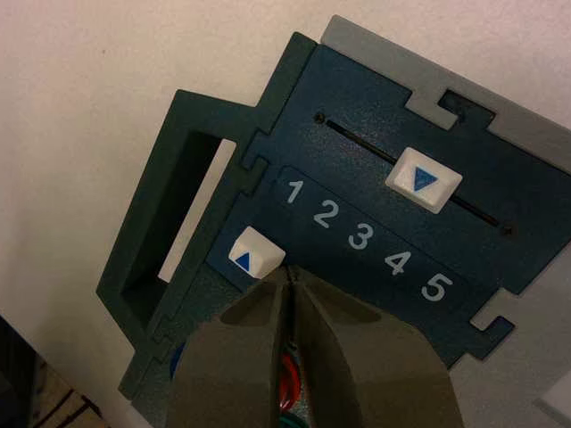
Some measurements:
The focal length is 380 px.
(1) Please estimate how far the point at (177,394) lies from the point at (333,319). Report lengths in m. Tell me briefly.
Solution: About 0.039m apart.
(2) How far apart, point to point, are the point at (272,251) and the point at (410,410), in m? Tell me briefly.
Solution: Around 0.084m, point to point.
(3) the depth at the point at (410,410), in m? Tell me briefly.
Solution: Estimated at 0.070m.
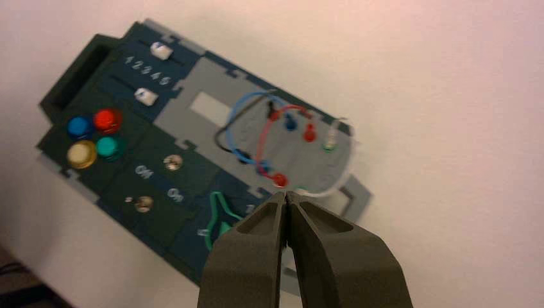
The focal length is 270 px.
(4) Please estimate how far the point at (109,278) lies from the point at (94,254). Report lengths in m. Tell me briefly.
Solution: About 0.040m apart.
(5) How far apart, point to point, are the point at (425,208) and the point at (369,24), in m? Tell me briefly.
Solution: Around 0.274m, point to point.
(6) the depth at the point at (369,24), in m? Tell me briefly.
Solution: Estimated at 0.403m.
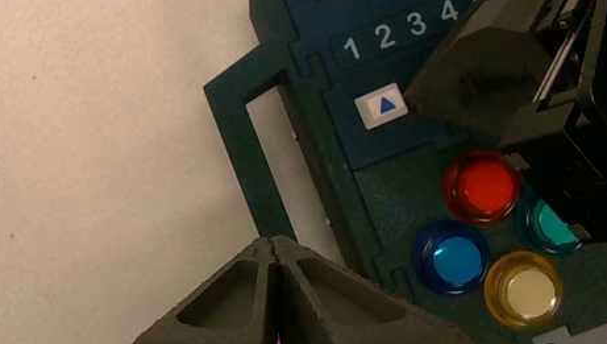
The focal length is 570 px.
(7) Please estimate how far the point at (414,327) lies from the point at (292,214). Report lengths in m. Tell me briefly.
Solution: About 0.240m apart.
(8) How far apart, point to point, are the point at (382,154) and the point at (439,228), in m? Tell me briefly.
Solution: Around 0.039m, point to point.
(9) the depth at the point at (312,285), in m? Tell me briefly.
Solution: Estimated at 0.111m.
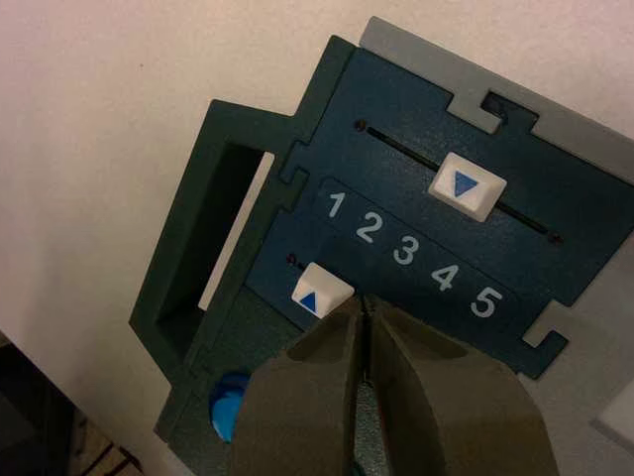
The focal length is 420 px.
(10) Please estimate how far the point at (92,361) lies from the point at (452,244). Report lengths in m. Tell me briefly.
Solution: About 0.348m apart.
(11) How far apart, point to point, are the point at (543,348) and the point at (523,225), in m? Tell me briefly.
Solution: Around 0.038m, point to point.
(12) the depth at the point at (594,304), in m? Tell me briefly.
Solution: Estimated at 0.117m.
